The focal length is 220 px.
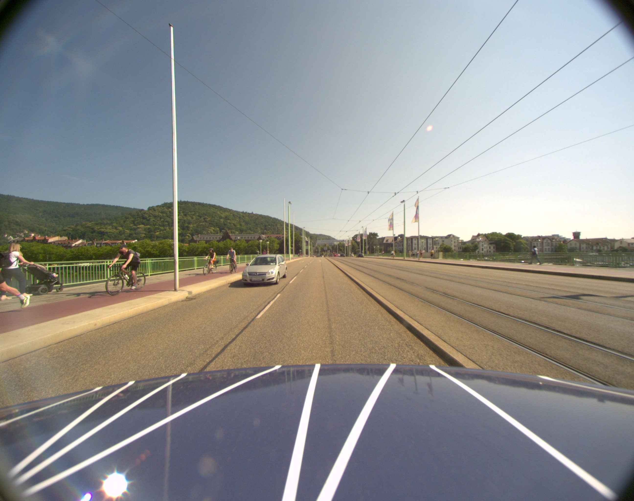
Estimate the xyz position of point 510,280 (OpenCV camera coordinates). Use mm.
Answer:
(9955, 1438, 11554)

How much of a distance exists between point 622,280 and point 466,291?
32.4 feet

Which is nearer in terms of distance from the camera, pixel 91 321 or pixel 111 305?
pixel 91 321

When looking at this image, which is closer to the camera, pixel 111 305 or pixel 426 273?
pixel 111 305

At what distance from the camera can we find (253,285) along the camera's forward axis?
1020cm

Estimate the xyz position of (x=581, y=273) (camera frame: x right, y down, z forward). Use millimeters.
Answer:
(15542, 1227, 13145)

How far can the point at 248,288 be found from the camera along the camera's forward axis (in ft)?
35.6

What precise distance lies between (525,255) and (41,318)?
103 feet

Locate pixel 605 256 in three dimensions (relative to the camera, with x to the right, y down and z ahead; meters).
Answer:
(20.07, 0.23, 15.53)

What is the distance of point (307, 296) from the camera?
849cm

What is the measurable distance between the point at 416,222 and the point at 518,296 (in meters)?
29.2

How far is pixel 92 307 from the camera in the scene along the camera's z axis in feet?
21.1

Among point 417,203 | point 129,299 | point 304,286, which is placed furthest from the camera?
point 417,203

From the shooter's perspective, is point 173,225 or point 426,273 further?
point 426,273

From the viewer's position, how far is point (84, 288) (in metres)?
9.57

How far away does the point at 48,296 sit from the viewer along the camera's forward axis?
7860 millimetres

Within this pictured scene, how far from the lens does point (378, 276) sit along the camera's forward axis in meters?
13.1

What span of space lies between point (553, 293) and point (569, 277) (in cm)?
884

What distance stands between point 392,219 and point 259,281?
136 feet

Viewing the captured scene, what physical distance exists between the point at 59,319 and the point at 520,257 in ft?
103

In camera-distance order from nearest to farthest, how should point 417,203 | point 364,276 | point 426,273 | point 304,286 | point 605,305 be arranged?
point 605,305 < point 304,286 < point 364,276 < point 426,273 < point 417,203

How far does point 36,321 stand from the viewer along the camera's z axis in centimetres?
517

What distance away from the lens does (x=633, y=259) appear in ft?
46.6
